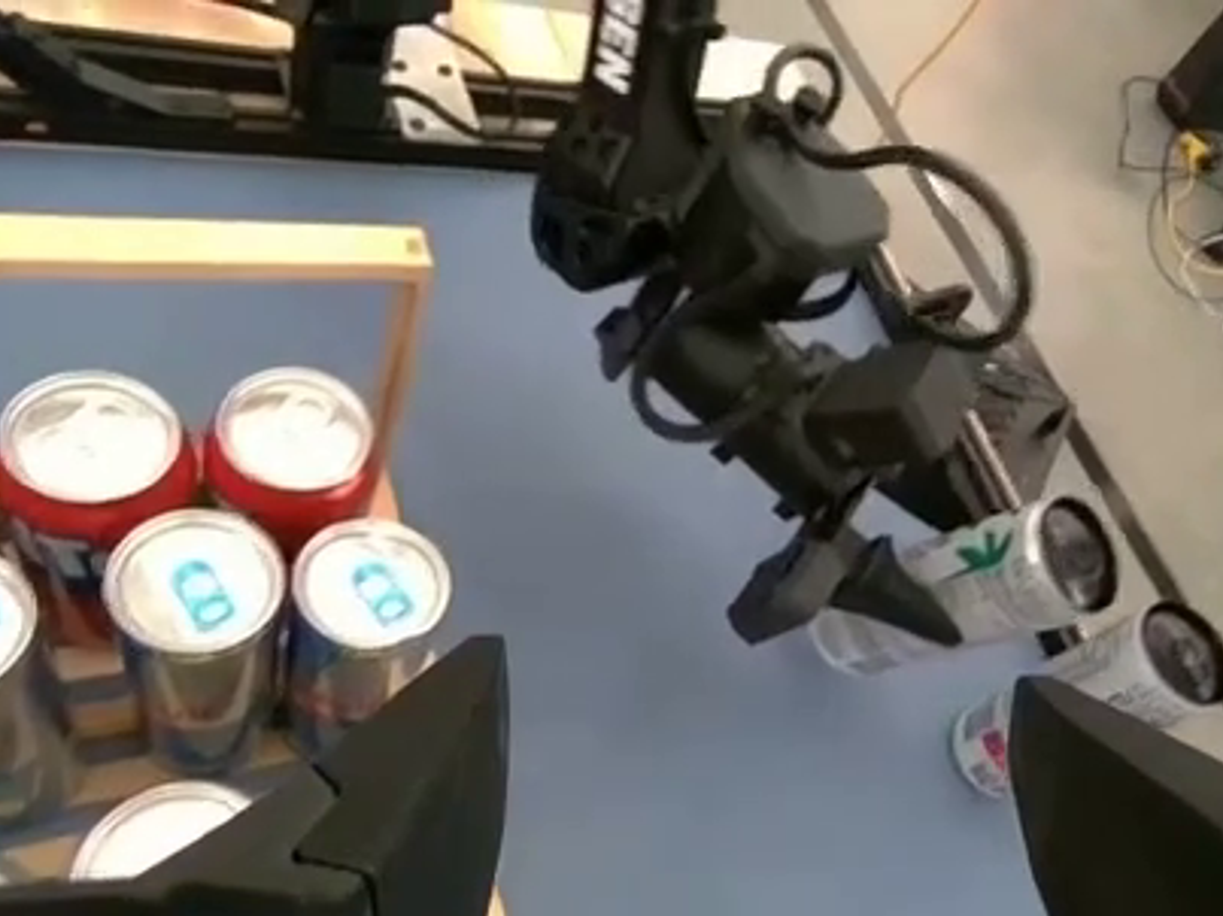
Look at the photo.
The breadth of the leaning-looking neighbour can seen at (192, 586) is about 0.052 meters.
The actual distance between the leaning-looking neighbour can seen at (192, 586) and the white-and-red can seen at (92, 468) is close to 0.062 meters.
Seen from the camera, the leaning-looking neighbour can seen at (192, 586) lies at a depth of 0.318 meters.
